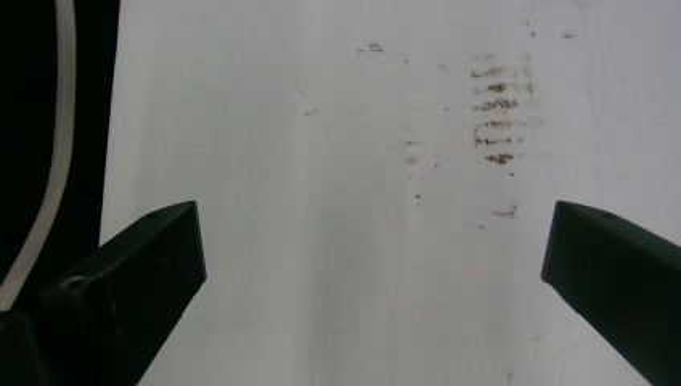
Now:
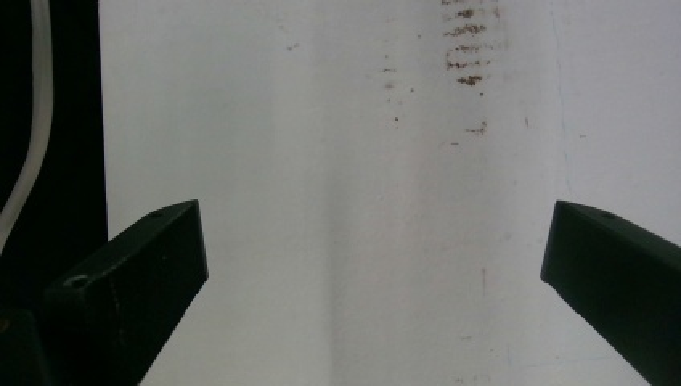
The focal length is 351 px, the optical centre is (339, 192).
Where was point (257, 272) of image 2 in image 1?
[254, 358]
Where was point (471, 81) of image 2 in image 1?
[501, 159]
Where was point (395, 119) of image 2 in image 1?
[417, 197]
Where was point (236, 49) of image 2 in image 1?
[252, 112]
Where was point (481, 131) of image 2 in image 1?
[510, 214]
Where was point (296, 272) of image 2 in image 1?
[297, 361]
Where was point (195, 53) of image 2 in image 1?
[208, 114]
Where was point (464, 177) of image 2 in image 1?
[491, 265]
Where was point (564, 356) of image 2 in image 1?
out of view
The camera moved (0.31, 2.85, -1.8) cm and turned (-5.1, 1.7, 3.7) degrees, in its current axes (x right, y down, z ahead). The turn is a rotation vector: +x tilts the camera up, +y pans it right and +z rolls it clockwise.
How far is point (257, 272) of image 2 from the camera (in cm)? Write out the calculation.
Same point in image 1: (254, 358)
Lens distortion: small
Without the rotation = (254, 358) rotated by (5.1, -1.7, -3.7) degrees = (256, 327)
Disparity in y = 327 - 272 = 55 px
Pixels from centre = 327 - 192 = 135 px
Depth = (focal length · move down - pixels from centre · move ahead) / disparity = (351 · 2.85 - 135 · (-1.8)) / 55 = (1000.35 - (-243)) / 55 = 1243.35 / 55 = 22.6 cm
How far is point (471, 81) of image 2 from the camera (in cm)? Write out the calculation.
Same point in image 1: (501, 159)
Lens distortion: small
Without the rotation = (501, 159) rotated by (5.1, -1.7, -3.7) degrees = (487, 118)
Disparity in y = 118 - 81 = 37 px
Pixels from centre = 118 - 192 = -74 px
Depth = (focal length · move down - pixels from centre · move ahead) / disparity = (351 · 2.85 - (-74) · (-1.8)) / 37 = (1000.35 - 133.2) / 37 = 867.15 / 37 = 23.4 cm
